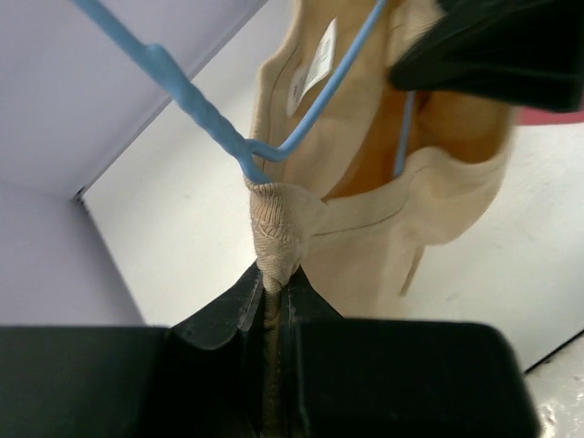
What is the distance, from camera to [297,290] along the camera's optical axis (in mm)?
104

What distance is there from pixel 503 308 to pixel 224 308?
0.44 metres

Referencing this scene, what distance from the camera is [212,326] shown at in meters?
0.08

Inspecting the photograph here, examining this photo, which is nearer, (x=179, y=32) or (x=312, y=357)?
(x=312, y=357)

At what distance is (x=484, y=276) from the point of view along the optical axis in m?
0.44

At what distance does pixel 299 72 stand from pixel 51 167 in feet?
2.33

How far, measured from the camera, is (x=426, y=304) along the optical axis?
18.08 inches

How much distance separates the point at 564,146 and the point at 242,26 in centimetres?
56.8

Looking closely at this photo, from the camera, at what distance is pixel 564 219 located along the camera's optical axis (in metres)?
0.42

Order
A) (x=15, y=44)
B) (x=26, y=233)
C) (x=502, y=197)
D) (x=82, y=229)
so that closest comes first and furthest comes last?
(x=502, y=197)
(x=15, y=44)
(x=26, y=233)
(x=82, y=229)

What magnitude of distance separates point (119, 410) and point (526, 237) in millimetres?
504

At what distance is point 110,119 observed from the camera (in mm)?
688

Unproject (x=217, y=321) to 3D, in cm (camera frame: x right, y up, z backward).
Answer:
(-1.6, -2.2, -8.1)

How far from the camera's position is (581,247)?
1.340ft

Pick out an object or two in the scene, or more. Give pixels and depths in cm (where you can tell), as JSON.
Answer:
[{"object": "light-blue hanger", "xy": [196, 104]}, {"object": "t-shirt", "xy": [275, 229], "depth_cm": 10.6}]

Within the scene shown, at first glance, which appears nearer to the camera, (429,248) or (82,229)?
(429,248)

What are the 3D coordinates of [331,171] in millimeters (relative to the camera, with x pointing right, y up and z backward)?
(19, 24, -161)

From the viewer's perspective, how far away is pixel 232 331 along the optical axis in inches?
2.90
